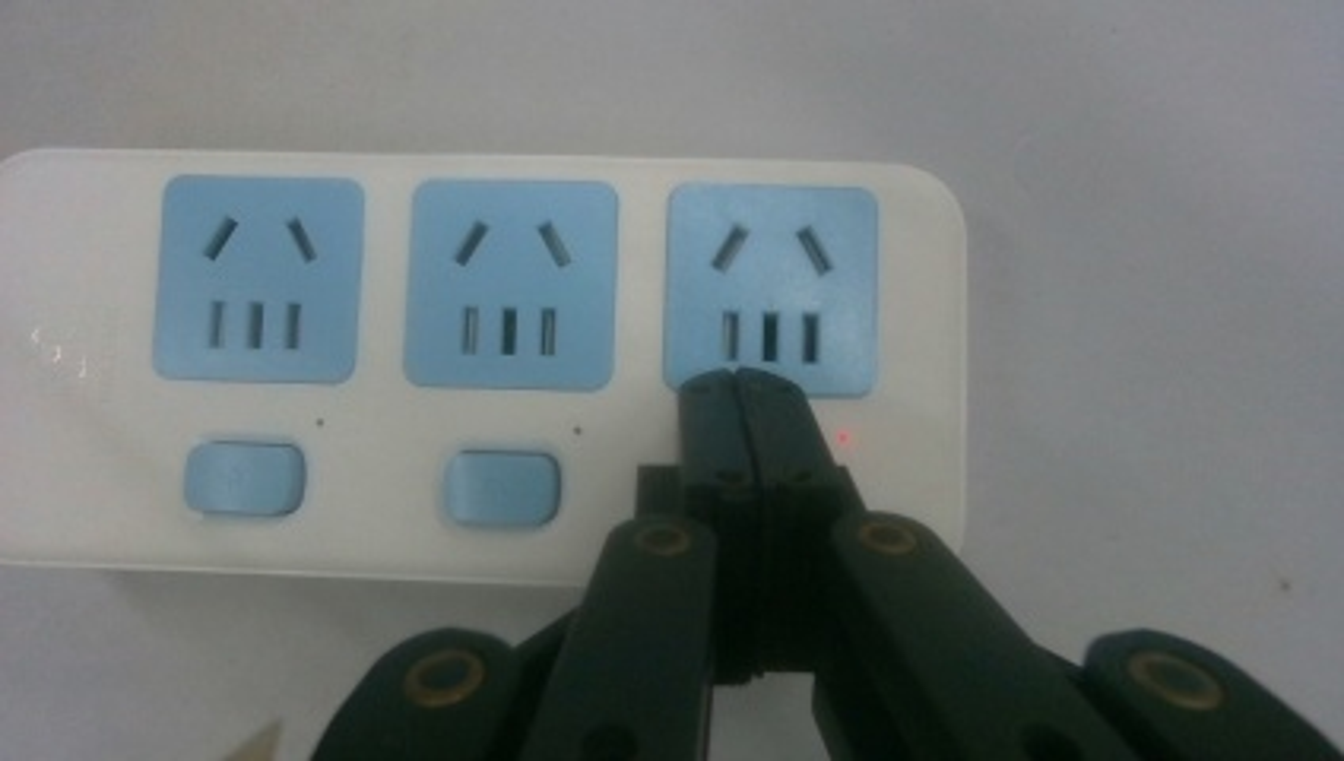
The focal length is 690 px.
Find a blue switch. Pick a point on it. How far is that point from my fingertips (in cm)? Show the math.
Where the fingertips would meet: at (725, 420), depth ~ 11.2 cm
Blue switch: at (245, 474), depth ~ 10.9 cm
Ahead = object depth - fingertip depth = 10.9 - 11.2 = -0.3 cm
Right of the fingertips ~ -7.7 cm
Down from the fingertips ~ 0.8 cm
Total distance = sqrt(ahead**2 + right**2 + down**2) = sqrt((-0.3)**2 + (-7.7)**2 + 0.8**2) = 7.7 cm
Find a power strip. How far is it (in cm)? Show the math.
Pixel: (353, 353)
Edge pixels: (478, 578), (484, 156)
Apparent size = sqrt((484 - 478)**2 + (578 - 156)**2) = 422 px
True size ~ 6.9 cm
Depth = focal length * true size / apparent size = 690 * 6.9 / 422 = 11.3 cm
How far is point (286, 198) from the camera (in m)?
0.115
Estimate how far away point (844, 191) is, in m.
0.113
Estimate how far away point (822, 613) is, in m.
0.075
